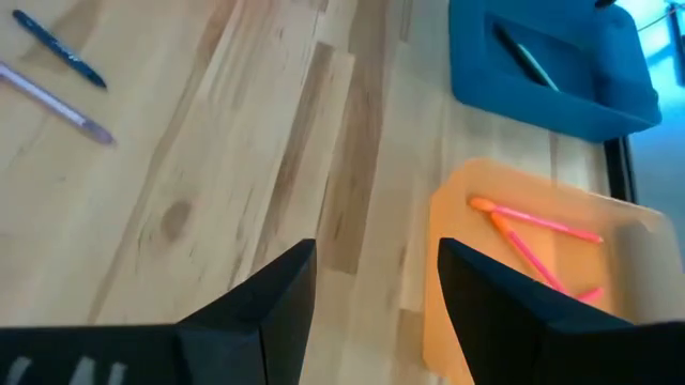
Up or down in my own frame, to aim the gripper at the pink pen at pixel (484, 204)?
down
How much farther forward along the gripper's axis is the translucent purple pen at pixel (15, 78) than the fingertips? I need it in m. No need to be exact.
0.18 metres
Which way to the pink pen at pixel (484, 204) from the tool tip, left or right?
right
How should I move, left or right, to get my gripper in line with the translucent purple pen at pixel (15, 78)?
left
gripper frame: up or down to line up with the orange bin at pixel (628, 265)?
down
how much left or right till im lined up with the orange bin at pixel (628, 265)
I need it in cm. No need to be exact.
30 centimetres right
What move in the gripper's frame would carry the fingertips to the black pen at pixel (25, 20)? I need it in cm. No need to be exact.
27 centimetres left; 9 centimetres up; 21 centimetres forward
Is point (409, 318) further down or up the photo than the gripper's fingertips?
down
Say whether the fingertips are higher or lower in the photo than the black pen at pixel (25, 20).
lower
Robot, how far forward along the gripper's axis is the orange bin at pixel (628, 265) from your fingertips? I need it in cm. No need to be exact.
24 centimetres
